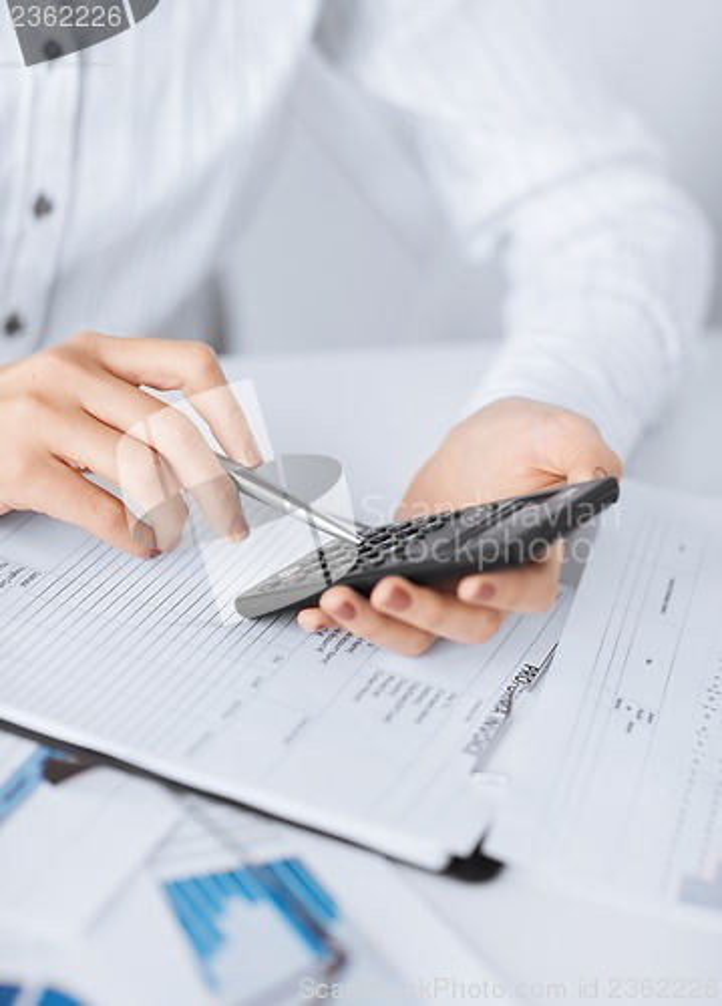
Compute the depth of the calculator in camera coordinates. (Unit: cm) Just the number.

56.0

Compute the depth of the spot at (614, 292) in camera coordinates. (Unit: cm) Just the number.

82.6

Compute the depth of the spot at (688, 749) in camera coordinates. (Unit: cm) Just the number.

55.9

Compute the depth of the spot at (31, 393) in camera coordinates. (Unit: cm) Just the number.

62.6

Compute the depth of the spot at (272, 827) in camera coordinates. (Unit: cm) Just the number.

52.7

